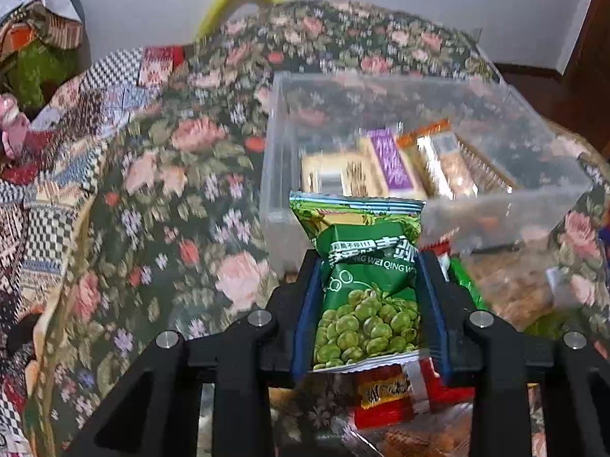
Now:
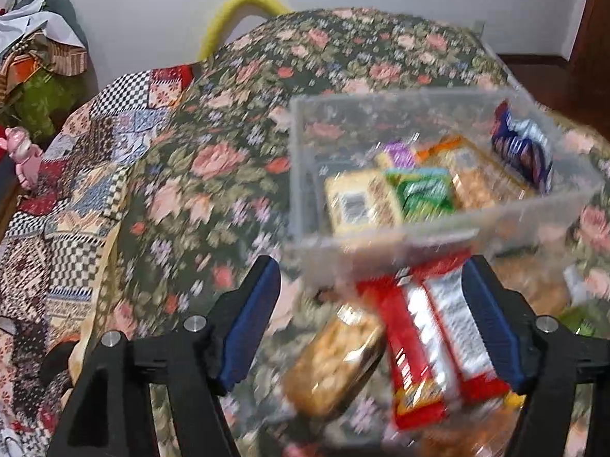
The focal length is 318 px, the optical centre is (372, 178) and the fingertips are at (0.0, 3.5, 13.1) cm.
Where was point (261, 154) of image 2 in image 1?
[242, 133]
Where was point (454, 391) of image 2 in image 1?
[421, 390]
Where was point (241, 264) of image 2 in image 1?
[209, 240]
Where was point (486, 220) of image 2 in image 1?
[465, 208]
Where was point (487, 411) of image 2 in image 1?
[456, 414]
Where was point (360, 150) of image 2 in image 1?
[343, 134]
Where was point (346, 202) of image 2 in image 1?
[322, 181]
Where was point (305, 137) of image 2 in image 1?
[287, 116]
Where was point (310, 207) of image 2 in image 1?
[283, 184]
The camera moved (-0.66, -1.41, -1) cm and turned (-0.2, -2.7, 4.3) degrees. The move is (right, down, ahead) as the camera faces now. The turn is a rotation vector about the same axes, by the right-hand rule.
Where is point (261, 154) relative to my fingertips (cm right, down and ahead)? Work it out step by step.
Same point in image 1: (242, 133)
Lens distortion: too large to triangulate
Estimated depth ~ 35.5 cm
Right of the camera ~ -13.1 cm
Down from the camera ~ -2.8 cm
From the fingertips = (right, down, depth) - fingertips = (-13.1, -2.8, 35.5) - (0.0, 3.5, 13.1) = (-13.1, -6.3, 22.4) cm
If I closed now, would that point be between the fingertips? no
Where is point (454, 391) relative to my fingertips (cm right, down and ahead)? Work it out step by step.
Same point in image 1: (421, 390)
Lens distortion: too large to triangulate
Estimated depth ~ 15.2 cm
Right of the camera ~ 4.8 cm
Down from the camera ~ 12.6 cm
From the fingertips = (right, down, depth) - fingertips = (4.8, 12.6, 15.2) - (0.0, 3.5, 13.1) = (4.8, 9.1, 2.1) cm
If I closed now, would that point be between the fingertips? no
